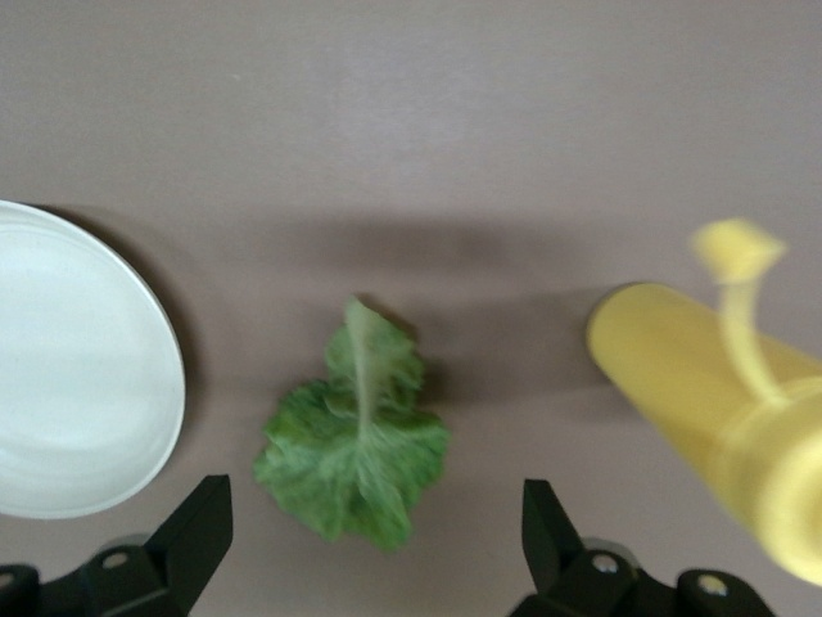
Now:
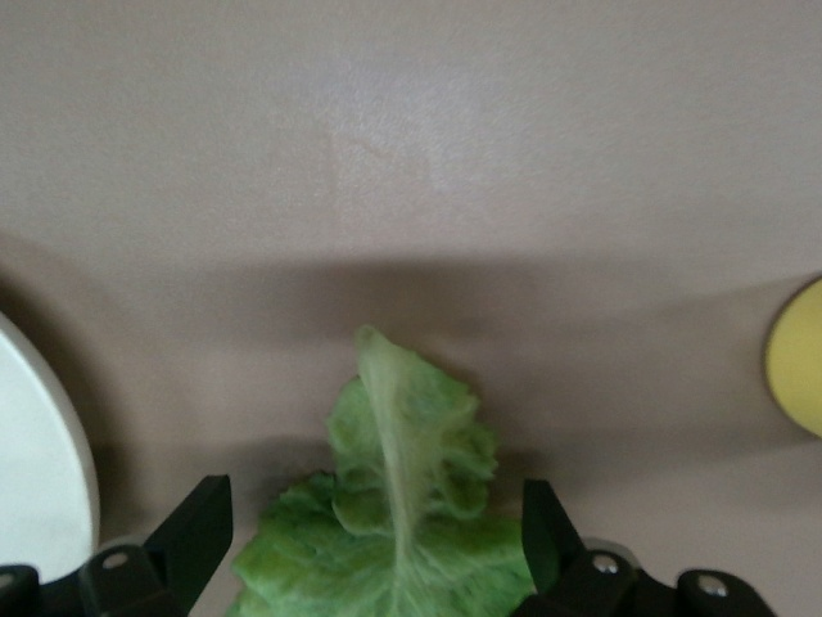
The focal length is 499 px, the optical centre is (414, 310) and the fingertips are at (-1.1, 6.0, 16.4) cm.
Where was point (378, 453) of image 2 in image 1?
[353, 369]
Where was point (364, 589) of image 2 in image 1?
[339, 447]
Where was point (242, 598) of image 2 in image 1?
[267, 447]
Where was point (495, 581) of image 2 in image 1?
[418, 452]
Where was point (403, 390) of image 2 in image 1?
[370, 333]
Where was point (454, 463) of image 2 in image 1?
[396, 377]
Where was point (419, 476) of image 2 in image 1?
[376, 383]
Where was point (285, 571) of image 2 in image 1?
[293, 433]
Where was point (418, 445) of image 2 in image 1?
[376, 365]
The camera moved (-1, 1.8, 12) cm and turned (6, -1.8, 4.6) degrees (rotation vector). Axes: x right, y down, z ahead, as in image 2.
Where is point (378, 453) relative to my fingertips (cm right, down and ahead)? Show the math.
Same point in image 1: (353, 369)
Lens distortion: small, but the parallax is too slight for a reliable depth
Depth ≈ 17.6 cm
Right of the camera = (x − centre x) × depth / focal length = (378 − 414) × 17.6 / 499 = -1.3 cm
Down from the camera = (y − centre y) × depth / focal length = (453 − 310) × 17.6 / 499 = 5.0 cm
Offset = (right, down, depth) − fingertips = (-1.3, 5.0, 17.6) − (-1.1, 6.0, 16.4) = (-0.2, -1.0, 1.2) cm
Between the fingers? maybe
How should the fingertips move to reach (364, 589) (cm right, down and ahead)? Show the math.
Same point in image 1: (339, 447)
Lens distortion: small
With the camera's turn undone = (339, 447) rotated by (-6, 1.8, -4.6) degrees = (366, 510)
Shift in y = 510 − 589 = -79 px
Pixels from centre = 510 − 310 = 200 px
Depth = (focal length × move down − pixels from centre × move ahead) / shift = (499 × 1.8 − 200 × 12) / (-79) = (898.2 − 2400) / (-79) = -1501.8 / (-79) = 19.0 cm
Right of the camera = (x − centre x) × depth / focal length = (364 − 414) × 19.0 / 499 = -1.9 cm
Down from the camera = (y − centre y) × depth / focal length = (589 − 310) × 19.0 / 499 = 10.6 cm
Offset = (right, down, depth) − fingertips = (-1.9, 10.6, 19.0) − (-1.1, 6.0, 16.4) = (-0.8, 4.6, 2.6) cm
Between the fingers? no
